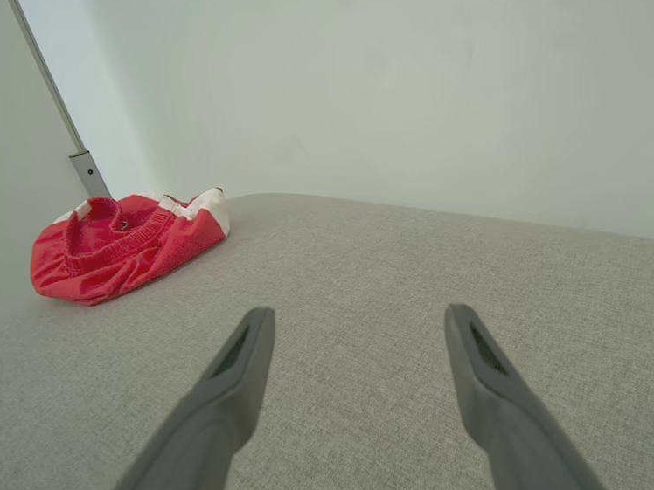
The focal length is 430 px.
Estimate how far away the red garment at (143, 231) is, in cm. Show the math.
Real span ≈ 19.4 cm
Edges: (31, 275), (225, 200)
Span in pixels = √((225 - 31)² + (275 - 200)²) = 208 px
Distance from the camera = focal length · real span / span in pixels = 430 · 19.4 / 208 = 40.1 cm
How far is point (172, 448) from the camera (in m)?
0.069
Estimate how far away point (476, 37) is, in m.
0.482
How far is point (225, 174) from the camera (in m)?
0.891
